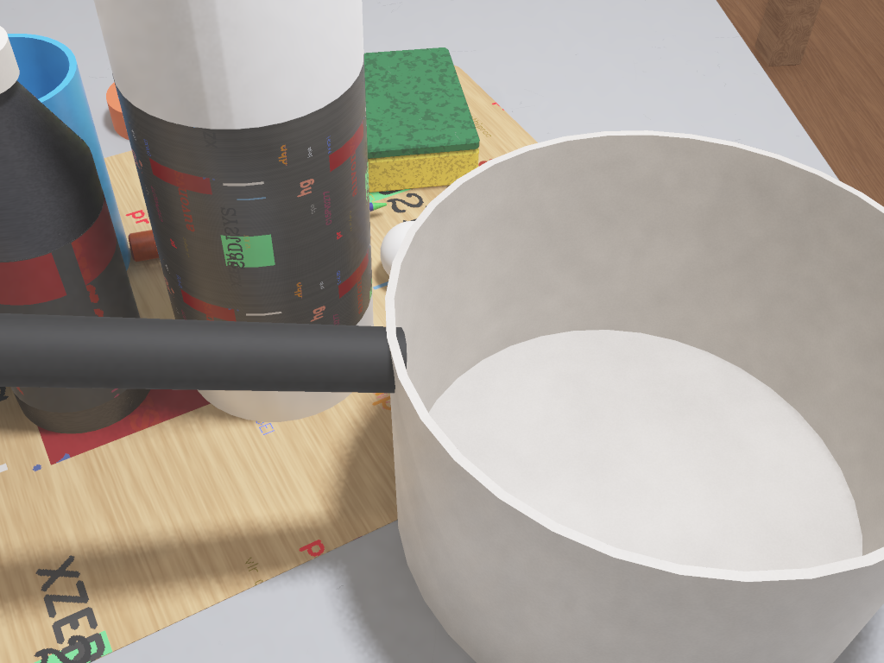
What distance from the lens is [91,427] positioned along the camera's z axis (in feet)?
1.36

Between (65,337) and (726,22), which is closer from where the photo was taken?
(65,337)

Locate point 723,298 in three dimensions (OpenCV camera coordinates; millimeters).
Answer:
(127, -15, 429)

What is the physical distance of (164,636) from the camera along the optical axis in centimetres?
35.5

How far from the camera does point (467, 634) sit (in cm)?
34.2

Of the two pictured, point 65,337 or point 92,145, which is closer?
point 65,337

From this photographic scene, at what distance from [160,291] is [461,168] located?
176 millimetres

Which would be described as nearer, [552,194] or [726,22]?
[552,194]

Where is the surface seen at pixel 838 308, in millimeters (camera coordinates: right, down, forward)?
(161, -9, 388)

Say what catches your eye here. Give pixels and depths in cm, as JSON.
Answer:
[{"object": "sponge", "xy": [417, 121], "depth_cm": 53.1}]

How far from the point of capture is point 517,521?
0.27 metres

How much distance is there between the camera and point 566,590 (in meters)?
0.28

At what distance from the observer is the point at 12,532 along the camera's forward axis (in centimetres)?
38.2

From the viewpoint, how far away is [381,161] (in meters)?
0.52

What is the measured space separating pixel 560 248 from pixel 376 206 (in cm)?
13.2

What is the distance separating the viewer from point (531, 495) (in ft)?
1.30

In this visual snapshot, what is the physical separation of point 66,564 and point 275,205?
6.51 inches

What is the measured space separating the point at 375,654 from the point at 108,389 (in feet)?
0.52
